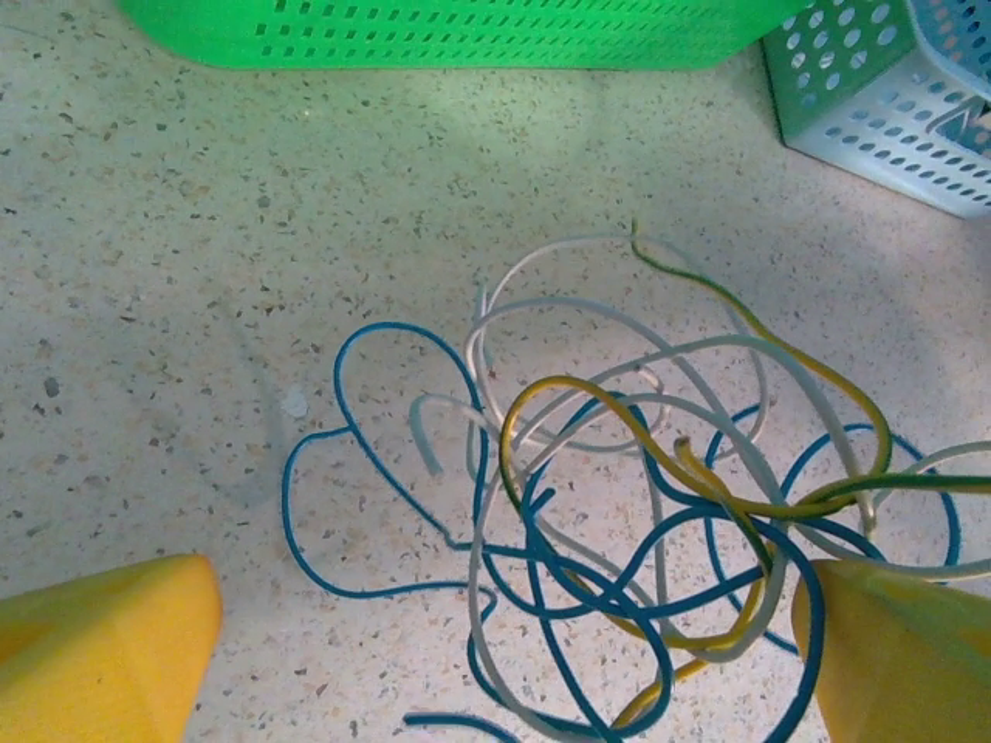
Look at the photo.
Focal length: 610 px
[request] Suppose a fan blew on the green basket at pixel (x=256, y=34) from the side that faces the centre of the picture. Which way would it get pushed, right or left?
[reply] Left.
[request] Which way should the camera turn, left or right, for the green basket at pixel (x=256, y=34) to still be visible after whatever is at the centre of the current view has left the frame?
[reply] Left.
